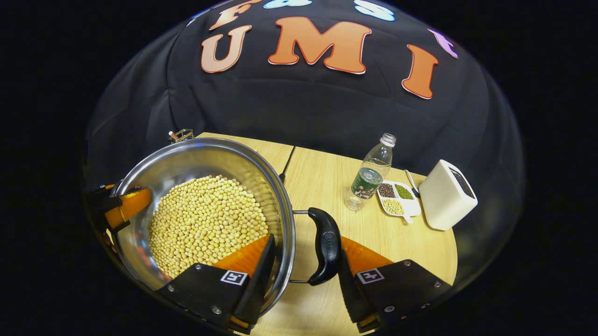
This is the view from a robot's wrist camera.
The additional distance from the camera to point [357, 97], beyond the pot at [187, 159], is 25.8 centimeters.
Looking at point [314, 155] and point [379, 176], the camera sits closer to point [379, 176].
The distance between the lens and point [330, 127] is 54.1 centimeters.
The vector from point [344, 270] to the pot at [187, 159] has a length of 24.0 centimeters.
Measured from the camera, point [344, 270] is 7.8 centimeters away.
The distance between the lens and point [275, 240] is 12.8 centimeters.
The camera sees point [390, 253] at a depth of 23.9 centimeters.
